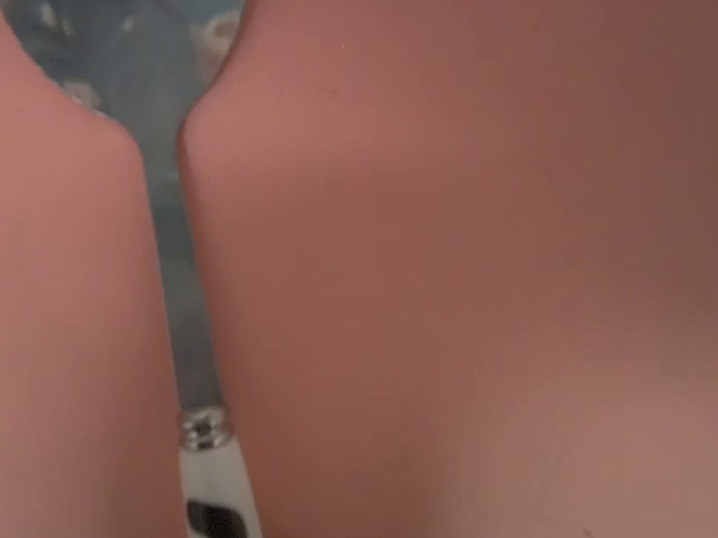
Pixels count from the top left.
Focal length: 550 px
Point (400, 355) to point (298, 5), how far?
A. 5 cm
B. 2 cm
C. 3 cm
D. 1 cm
A. 5 cm
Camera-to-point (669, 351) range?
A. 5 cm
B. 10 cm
B. 10 cm
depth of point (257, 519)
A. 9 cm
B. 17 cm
A. 9 cm
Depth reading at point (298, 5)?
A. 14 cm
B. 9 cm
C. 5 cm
B. 9 cm
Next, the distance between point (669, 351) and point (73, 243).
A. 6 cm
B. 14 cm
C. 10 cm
C. 10 cm
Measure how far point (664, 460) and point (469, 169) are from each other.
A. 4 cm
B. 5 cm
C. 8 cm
B. 5 cm
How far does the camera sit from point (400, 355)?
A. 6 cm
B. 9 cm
B. 9 cm
